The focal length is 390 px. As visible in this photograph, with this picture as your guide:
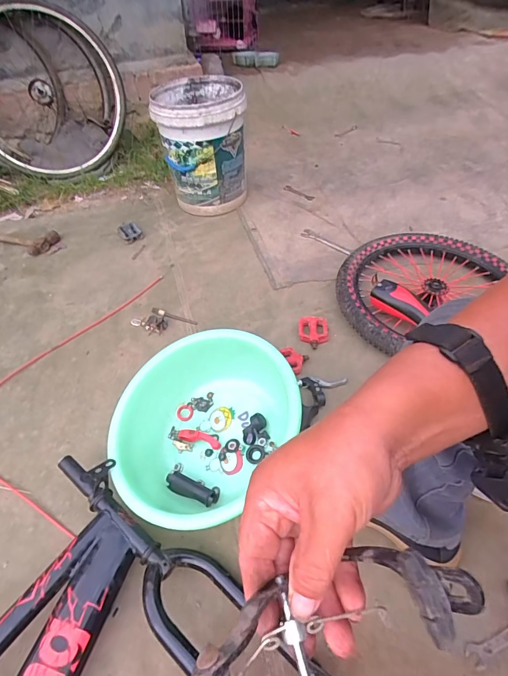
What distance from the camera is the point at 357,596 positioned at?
0.226 m

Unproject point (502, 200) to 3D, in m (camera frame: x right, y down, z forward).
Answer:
(0.843, -0.466, 1.307)

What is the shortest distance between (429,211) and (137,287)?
3.270 ft

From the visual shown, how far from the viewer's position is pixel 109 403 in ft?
2.883

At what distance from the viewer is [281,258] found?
1236 millimetres

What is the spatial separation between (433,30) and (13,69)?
2.096m

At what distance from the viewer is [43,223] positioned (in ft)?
4.673

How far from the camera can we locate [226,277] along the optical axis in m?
1.171

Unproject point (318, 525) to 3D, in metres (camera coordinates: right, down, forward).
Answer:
(0.035, 0.101, 0.209)

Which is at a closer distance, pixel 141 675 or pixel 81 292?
pixel 141 675

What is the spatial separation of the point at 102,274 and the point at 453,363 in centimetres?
115.0

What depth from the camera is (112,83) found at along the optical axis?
1.659m

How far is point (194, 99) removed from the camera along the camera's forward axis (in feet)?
4.536

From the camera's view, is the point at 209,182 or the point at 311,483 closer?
the point at 311,483

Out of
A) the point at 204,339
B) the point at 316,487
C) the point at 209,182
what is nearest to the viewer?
the point at 316,487

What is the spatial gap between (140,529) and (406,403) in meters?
0.565

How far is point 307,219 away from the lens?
1376 mm

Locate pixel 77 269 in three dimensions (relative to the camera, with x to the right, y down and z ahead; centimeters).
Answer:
(-55.9, -21.7, 122.1)

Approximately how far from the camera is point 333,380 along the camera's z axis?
2.882 feet

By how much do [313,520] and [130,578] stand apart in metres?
0.572

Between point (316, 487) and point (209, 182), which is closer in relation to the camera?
point (316, 487)

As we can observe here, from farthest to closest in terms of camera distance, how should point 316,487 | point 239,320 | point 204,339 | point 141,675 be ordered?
point 239,320
point 204,339
point 141,675
point 316,487

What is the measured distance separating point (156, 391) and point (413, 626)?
594mm
